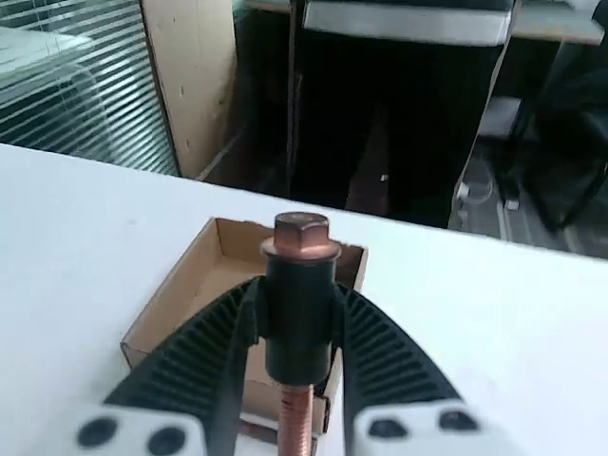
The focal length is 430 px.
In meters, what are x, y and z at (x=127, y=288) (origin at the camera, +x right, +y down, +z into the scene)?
(-0.176, 0.057, 0.408)

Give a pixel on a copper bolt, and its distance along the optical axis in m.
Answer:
(301, 236), 0.117 m

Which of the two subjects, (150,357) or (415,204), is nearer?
(150,357)

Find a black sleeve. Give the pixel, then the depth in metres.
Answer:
[299,323], 0.125 metres

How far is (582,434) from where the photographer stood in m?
0.310

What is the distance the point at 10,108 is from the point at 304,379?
2.960 ft

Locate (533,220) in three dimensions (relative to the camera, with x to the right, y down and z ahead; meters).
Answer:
(0.793, -0.027, 1.549)

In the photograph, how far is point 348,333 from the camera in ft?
0.351

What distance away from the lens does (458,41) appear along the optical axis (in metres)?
0.763

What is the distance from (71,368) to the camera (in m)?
0.342

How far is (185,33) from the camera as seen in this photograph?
114.0 centimetres

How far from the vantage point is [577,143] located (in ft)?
5.497

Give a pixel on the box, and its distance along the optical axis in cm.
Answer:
(189, 285), 38.8 cm

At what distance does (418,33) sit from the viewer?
76.8cm

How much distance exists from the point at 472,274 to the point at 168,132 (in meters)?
0.944

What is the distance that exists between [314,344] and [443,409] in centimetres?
5.5

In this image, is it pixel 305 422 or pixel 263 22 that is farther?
pixel 263 22

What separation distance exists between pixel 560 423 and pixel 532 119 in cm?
166.3

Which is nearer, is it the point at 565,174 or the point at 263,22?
the point at 263,22

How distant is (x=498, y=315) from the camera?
395 mm
